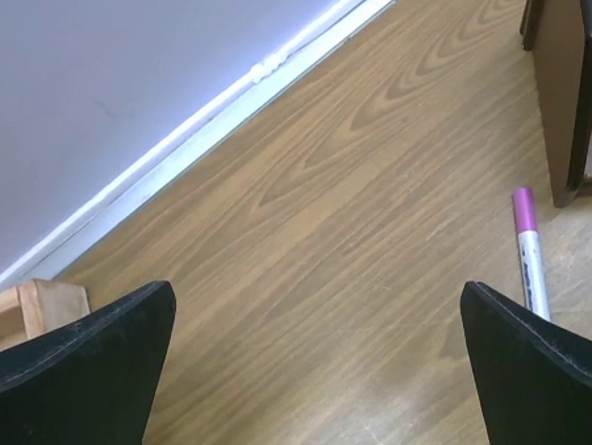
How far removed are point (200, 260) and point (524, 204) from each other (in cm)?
24.1

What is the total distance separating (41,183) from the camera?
419 mm

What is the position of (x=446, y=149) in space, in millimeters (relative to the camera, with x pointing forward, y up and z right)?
(366, 53, 109)

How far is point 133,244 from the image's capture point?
42.9 cm

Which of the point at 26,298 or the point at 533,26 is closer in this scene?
the point at 533,26

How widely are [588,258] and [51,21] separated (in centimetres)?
36.6

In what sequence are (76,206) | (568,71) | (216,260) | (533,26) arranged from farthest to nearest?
(76,206)
(216,260)
(533,26)
(568,71)

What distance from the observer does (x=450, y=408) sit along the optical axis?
0.323m

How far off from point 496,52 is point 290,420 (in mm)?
305

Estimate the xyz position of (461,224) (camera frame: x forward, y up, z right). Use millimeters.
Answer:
(350, -1, 115)

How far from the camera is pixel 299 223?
0.388 metres

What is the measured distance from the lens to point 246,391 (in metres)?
0.369

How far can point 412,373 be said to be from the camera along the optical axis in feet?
1.102

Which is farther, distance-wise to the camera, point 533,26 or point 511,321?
point 533,26

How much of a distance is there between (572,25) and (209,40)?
25.6 cm

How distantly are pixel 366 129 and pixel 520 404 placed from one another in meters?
0.308

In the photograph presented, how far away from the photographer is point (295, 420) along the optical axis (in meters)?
0.353

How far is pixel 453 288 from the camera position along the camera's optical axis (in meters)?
0.341

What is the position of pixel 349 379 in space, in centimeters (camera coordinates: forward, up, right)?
(34.8, -10.7, 3.7)

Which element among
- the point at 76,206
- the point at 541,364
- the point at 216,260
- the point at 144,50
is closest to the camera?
the point at 541,364

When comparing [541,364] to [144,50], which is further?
[144,50]

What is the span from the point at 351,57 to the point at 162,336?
32.1cm

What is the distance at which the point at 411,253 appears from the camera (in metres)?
0.356
